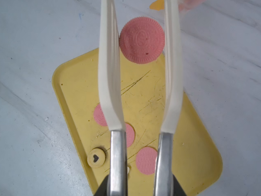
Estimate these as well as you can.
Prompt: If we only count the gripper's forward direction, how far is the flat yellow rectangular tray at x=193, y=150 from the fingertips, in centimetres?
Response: 12.9 cm

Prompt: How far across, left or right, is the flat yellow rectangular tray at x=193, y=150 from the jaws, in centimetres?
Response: right 9.8 cm

